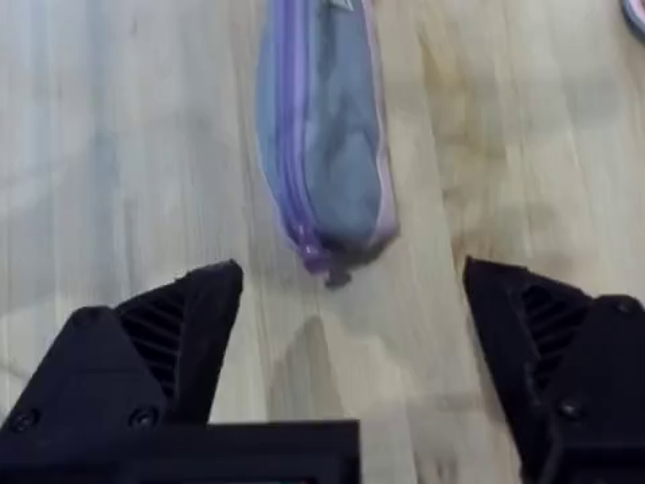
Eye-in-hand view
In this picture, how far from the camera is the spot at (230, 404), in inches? ~13.1 inches
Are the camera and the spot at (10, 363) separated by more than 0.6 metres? no
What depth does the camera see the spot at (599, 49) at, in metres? ~0.323 metres
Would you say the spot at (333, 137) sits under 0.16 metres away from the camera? no
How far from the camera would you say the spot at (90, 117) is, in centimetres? ~38.1 centimetres
